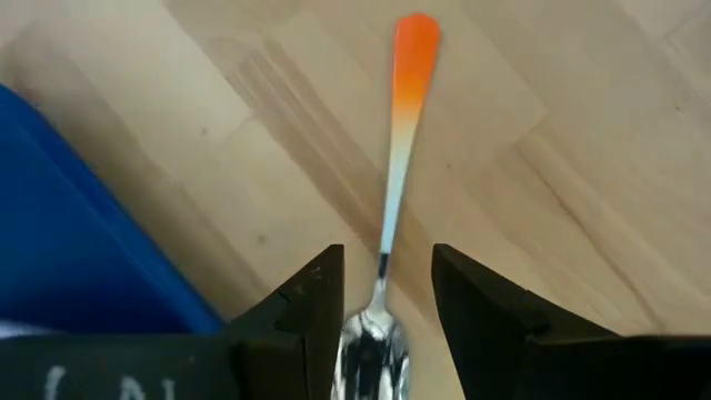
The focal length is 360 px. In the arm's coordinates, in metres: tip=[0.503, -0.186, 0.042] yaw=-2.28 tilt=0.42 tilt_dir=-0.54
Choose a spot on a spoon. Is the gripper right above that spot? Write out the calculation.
Spoon: at (389, 189)
Spot straight below the gripper: (390, 255)
Error right in the image: about -0.001 m
Error up in the image: about 0.027 m
Image right, in the arm's axes = (cos(yaw), sin(yaw)) = (cos(-2.28), sin(-2.28)) = (-0.651, -0.759)
Image up, in the arm's axes = (-sin(yaw), cos(yaw)) = (0.759, -0.651)
Move = error right * image right + error up * image up = -0.001 * (-0.651, -0.759) + 0.027 * (0.759, -0.651) = (0.021, -0.017) m
New position = tip + move = (0.503, -0.186) + (0.021, -0.017) = (0.524, -0.203) m
Length of the move = sqrt(0.021^2 + (-0.017)^2) = 0.027 m
Lined up (within 0.02 m)? 0.027 >= 0.02, so no
